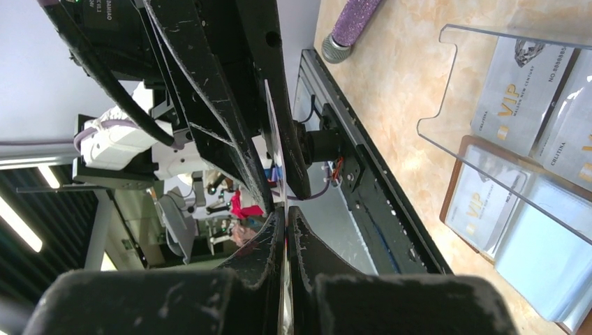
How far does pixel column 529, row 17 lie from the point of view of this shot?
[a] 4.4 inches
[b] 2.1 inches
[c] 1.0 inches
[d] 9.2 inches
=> [d] 9.2 inches
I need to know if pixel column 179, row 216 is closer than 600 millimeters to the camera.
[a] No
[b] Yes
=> [a] No
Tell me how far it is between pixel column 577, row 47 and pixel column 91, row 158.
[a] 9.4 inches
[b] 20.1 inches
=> [b] 20.1 inches
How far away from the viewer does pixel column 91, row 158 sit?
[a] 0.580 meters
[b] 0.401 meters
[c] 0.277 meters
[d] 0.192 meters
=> [b] 0.401 meters
